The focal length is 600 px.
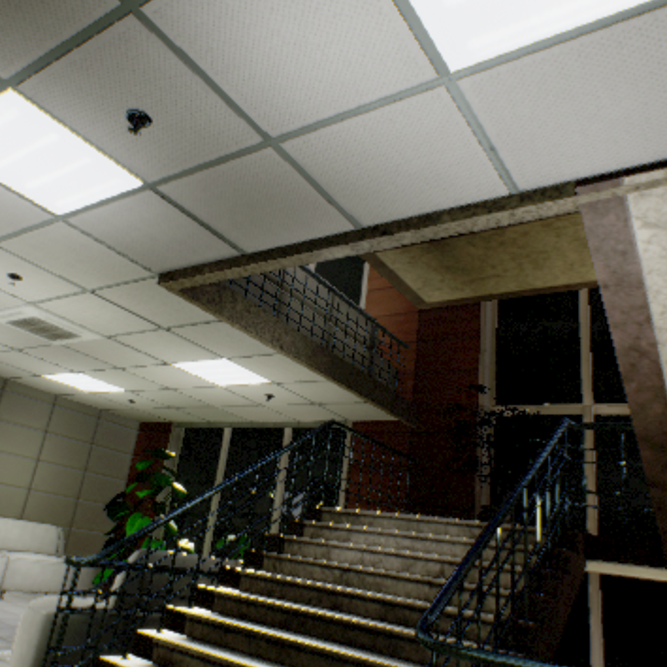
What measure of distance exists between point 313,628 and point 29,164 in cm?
378

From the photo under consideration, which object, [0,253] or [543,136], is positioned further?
[0,253]

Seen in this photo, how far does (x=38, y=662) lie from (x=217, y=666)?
4.22ft

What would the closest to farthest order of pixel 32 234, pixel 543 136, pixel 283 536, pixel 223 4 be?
pixel 223 4 → pixel 543 136 → pixel 32 234 → pixel 283 536

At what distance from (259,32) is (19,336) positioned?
6.16 m

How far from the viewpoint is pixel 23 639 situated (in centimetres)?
426

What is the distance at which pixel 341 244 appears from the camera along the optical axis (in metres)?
4.08

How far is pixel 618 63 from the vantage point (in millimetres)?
2576

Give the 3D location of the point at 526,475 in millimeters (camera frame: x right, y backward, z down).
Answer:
(1343, -4448, 1005)

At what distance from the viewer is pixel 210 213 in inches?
158

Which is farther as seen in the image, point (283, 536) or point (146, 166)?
point (283, 536)

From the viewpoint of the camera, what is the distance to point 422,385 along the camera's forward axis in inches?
357

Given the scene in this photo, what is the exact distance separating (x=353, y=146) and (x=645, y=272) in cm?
175

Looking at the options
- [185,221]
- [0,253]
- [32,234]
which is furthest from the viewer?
[0,253]

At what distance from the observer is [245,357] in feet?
23.0

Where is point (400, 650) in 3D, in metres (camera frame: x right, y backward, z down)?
(0.42, -4.09, 2.09)

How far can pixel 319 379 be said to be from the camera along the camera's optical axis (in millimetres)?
7517

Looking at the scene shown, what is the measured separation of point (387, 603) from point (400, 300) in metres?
5.89

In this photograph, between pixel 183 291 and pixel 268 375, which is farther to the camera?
pixel 268 375

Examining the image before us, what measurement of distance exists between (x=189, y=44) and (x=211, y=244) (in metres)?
1.92

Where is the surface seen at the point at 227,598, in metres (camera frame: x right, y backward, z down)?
(-0.89, -4.93, 2.17)

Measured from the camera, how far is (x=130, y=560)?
4901mm

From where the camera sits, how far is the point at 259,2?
2.42 metres
